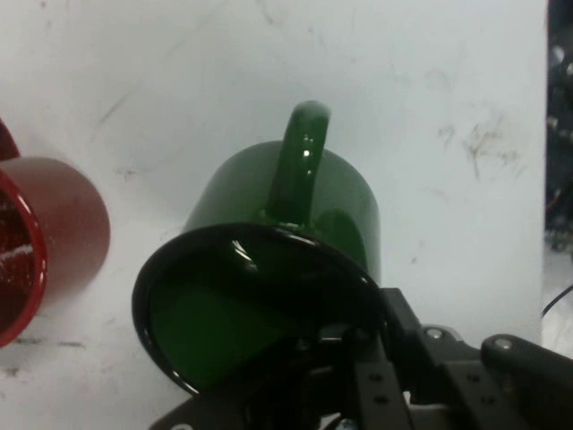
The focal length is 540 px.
The red mug @ (45,242) lies at roughly 26.1 cm from the camera.
The estimated depth of the point at (539,150) from the camera is 31.3 cm.
A string stretched from the point at (539,150) to the red mug @ (45,242) would measure 27.0 cm.
In this image, the depth of the point at (122,302) is roughly 34.8 cm.
Relative to the camera, the point at (230,25) sits at a depth of 31.8 cm.
The z-distance from the camera to the point at (129,53) is 32.6 cm.
Looking through the camera, the point at (402,74) is about 31.4 cm away.
The z-distance from the camera to the point at (169,402) is 35.5 cm.
